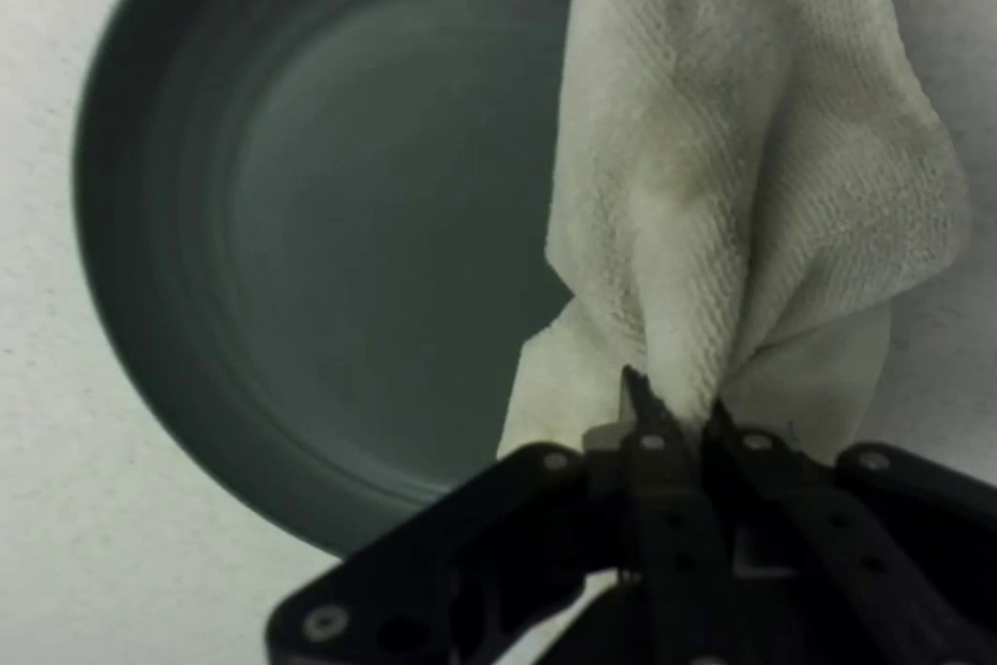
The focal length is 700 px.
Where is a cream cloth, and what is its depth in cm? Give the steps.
Pixel: (670, 178)
Opposite edges: (549, 214), (969, 220)
Size in the image = sqrt((969 - 549)**2 + (220 - 214)**2) = 420 px
True size ~ 9.3 cm
Depth = focal length * true size / size in the image = 700 * 9.3 / 420 = 15.5 cm
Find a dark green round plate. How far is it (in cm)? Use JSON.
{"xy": [366, 233], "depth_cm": 25.0}
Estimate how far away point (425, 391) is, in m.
0.28
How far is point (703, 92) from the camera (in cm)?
15.3
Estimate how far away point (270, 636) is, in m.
0.08
